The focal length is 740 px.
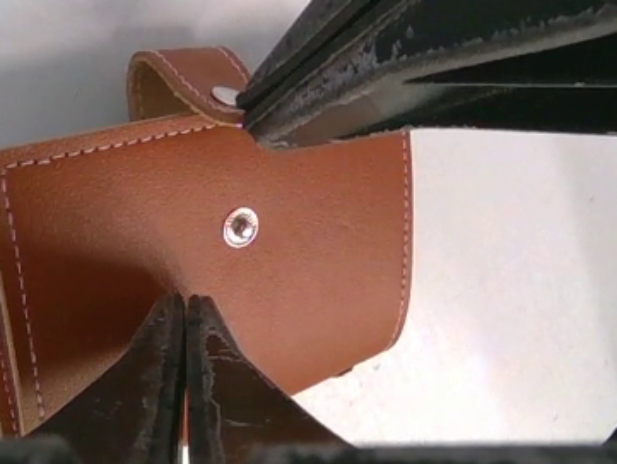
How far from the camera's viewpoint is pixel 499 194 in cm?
25.6

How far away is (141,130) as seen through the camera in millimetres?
134

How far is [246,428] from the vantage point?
8.1 centimetres

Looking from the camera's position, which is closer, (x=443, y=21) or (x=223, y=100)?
(x=443, y=21)

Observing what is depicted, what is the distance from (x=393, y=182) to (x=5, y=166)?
0.303 ft

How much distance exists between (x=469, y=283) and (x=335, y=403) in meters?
0.064

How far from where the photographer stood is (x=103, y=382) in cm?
9.4

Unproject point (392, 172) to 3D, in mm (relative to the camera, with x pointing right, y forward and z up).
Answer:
(19, 177, 14)

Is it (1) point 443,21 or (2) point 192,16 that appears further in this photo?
(2) point 192,16

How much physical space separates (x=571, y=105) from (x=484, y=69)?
2.4cm

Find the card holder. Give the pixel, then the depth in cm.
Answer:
(199, 254), 14.8 cm

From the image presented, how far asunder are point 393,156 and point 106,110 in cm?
6.7

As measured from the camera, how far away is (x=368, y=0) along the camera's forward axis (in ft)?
0.328

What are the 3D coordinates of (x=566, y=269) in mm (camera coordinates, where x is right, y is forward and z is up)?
(95, 294, -14)

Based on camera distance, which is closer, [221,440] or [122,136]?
[221,440]

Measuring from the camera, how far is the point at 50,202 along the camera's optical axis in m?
0.125

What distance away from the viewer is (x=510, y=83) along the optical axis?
4.20 inches

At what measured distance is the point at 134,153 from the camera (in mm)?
133
